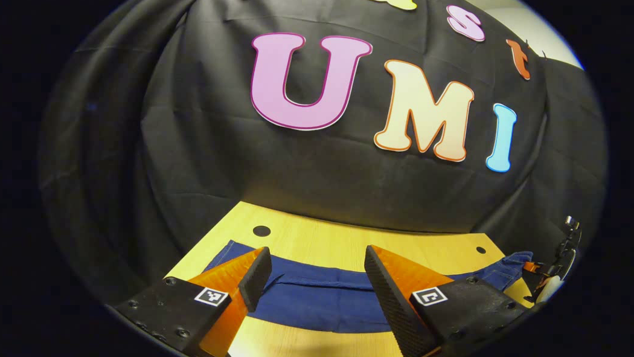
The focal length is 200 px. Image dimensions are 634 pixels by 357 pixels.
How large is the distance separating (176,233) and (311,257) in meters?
0.765

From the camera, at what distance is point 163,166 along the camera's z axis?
611mm

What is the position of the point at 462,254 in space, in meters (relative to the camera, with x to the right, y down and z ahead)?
(0.507, 0.314, 0.488)

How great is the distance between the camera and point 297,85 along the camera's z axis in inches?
17.36

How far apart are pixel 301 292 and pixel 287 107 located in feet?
1.674

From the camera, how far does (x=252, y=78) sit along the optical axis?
444 millimetres

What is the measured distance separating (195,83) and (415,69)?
0.666 metres

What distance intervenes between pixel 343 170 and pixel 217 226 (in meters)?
0.435

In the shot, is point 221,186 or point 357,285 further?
point 221,186

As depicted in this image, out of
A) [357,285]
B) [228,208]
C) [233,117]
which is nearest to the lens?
[357,285]

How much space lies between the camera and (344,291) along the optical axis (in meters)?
0.371

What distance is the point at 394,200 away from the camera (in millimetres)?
564

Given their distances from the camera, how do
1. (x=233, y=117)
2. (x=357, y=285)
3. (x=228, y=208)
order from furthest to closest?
1. (x=228, y=208)
2. (x=233, y=117)
3. (x=357, y=285)

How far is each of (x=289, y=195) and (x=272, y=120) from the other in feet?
0.892

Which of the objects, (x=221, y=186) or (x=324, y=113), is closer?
(x=324, y=113)

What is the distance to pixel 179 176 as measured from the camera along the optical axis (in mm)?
631

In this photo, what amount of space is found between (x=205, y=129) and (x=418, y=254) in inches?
32.75

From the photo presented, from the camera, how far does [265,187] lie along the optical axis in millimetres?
618

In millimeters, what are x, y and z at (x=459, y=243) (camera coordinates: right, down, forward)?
(539, 289, 549)

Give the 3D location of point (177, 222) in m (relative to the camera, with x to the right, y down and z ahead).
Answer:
(-0.678, 0.254, 0.745)

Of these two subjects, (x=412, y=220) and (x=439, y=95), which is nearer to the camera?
(x=439, y=95)

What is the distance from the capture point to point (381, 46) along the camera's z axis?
0.375 m

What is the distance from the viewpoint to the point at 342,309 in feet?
1.022
